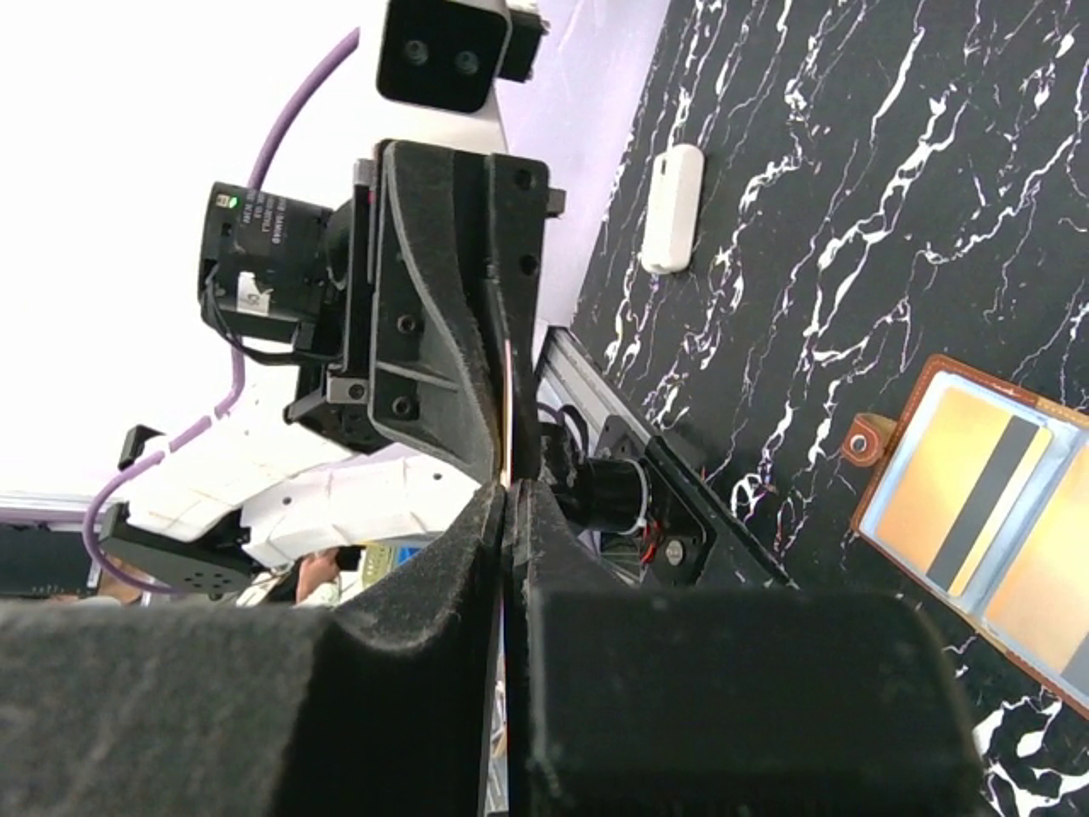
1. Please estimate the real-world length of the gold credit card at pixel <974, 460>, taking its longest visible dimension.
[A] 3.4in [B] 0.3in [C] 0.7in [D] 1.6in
[A]
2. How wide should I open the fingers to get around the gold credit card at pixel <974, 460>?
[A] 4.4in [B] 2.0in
[B]
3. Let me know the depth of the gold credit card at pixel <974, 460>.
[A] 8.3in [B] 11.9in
[B]
